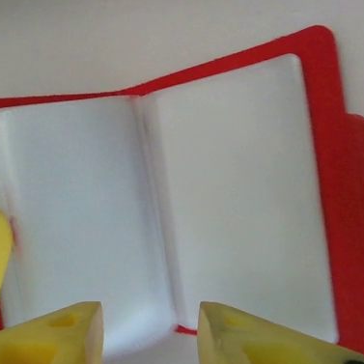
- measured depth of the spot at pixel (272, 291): 14.3 cm.
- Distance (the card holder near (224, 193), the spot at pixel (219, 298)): 4.3 cm.
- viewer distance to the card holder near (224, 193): 14.8 cm.
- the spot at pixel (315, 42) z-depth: 12.7 cm.
